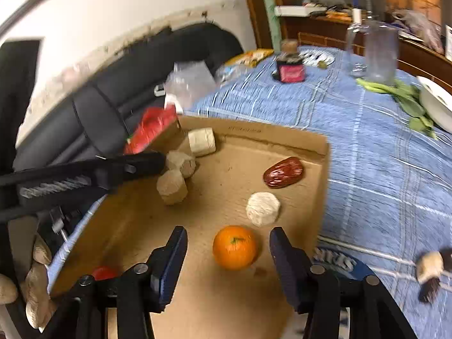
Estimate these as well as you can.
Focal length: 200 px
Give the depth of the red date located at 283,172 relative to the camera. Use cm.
Around 18 cm

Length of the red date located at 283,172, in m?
Around 0.04 m

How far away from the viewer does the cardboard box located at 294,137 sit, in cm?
Around 20 cm

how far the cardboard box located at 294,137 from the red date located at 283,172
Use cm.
Around 5 cm

